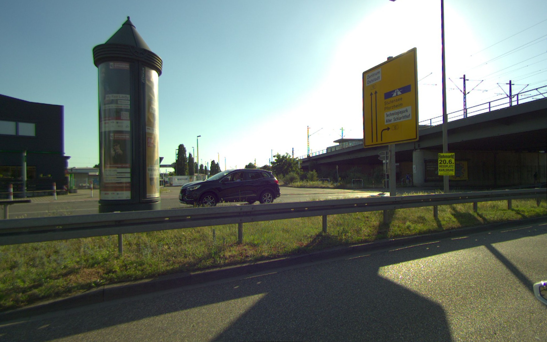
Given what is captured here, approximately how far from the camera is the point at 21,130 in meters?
22.6

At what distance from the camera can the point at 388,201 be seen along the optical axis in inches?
267

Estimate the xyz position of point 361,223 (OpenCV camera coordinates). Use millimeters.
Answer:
(2136, 1209, 6939)

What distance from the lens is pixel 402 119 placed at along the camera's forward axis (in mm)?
9800

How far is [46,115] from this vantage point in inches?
930

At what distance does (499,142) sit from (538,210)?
116 feet

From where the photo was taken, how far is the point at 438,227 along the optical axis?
6.58 meters

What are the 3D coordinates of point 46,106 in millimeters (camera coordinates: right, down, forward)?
(-19307, -5396, 23649)

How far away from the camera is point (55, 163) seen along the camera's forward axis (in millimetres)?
24053

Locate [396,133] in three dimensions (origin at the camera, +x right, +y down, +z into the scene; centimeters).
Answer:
(431, -135, 1003)

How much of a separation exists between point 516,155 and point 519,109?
26.8 m

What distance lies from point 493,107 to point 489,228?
24.7 meters

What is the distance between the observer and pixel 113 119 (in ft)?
23.3

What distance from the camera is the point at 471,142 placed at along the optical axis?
35715mm

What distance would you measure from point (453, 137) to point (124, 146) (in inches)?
1356

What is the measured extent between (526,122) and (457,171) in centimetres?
1565

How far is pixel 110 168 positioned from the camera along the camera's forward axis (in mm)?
7106

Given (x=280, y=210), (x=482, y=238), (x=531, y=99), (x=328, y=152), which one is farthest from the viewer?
(x=328, y=152)

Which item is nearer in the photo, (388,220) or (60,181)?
(388,220)

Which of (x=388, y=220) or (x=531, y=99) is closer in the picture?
(x=388, y=220)

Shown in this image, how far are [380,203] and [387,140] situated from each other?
4518 mm

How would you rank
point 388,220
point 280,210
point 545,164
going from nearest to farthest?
point 280,210 → point 388,220 → point 545,164
